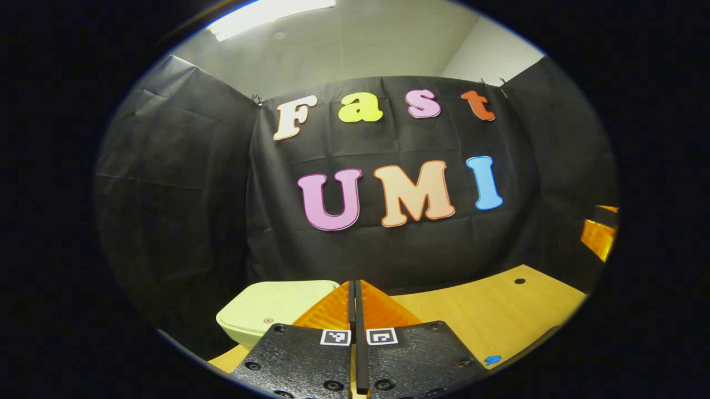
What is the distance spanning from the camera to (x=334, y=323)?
0.252 feet

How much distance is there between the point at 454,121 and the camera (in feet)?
2.288

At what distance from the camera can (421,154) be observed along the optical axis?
0.734m

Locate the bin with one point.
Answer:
[266, 318]

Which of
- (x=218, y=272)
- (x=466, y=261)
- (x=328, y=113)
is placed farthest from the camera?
(x=328, y=113)

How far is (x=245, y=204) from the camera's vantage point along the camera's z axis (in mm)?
822

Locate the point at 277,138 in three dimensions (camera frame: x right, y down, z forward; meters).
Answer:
(-0.431, -0.397, 0.854)

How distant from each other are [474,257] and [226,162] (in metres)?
1.310

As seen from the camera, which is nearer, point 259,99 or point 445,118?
point 445,118

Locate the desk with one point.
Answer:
(499, 310)

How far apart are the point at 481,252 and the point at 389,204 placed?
0.541m

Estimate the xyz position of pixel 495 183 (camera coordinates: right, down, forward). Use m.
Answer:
(0.673, -0.097, 0.638)

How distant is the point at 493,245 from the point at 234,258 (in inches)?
50.23

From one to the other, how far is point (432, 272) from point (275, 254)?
2.635 ft

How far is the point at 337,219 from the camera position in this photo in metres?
0.775

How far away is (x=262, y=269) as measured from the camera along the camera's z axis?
2.729ft

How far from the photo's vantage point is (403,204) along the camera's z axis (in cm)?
73.2

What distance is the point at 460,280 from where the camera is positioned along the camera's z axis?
0.674 m
